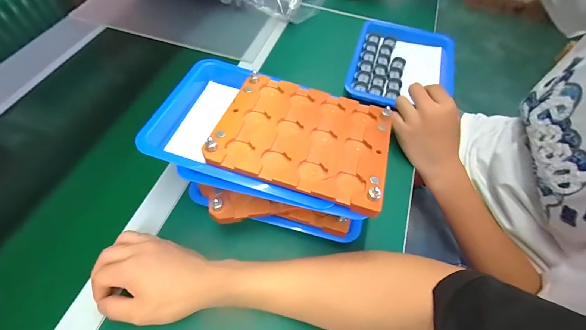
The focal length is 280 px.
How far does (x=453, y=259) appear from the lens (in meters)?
0.479

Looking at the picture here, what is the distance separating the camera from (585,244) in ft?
1.169

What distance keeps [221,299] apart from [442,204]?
326mm

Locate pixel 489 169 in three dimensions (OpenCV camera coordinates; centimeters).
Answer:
(35.5, 0.8, 50.3)

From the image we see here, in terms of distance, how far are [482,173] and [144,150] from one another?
1.822ft

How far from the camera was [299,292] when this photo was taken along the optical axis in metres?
0.282

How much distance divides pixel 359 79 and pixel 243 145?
0.291 metres

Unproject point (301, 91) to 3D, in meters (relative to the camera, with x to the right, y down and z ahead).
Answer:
(0.011, -0.095, 0.361)

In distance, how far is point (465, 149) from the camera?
1.877 ft

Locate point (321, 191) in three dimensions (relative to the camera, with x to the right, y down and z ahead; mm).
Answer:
(28, 26, 275)

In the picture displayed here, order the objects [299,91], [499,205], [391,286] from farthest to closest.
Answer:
[499,205], [299,91], [391,286]

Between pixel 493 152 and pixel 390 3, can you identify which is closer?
pixel 493 152

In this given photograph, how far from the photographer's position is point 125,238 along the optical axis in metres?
0.302

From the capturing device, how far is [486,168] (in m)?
0.511

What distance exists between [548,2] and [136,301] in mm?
816

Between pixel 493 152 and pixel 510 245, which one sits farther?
pixel 493 152

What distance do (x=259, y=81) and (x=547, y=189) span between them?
0.427 meters

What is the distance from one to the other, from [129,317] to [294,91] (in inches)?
11.76

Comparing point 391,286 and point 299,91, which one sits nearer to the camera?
point 391,286

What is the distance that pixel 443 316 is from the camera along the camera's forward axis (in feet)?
0.762

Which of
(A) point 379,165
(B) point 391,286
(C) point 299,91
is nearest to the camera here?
(B) point 391,286

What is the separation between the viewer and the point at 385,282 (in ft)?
0.887

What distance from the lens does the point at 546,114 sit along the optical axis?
0.423 metres
